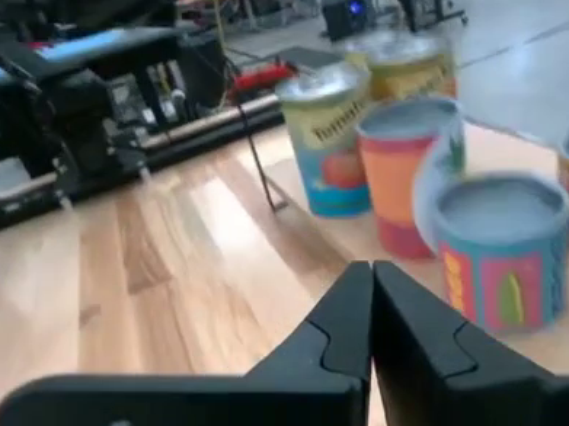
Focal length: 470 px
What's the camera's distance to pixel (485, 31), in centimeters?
399.6 cm, roughly.
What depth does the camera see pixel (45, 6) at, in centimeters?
Looks like 45.8 cm.
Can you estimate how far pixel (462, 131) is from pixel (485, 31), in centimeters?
Somewhere around 437.9 cm.
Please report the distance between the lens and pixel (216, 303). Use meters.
It's roughly 0.385 m from the lens.
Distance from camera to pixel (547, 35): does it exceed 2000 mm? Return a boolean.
true
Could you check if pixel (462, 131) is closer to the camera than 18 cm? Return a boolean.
false
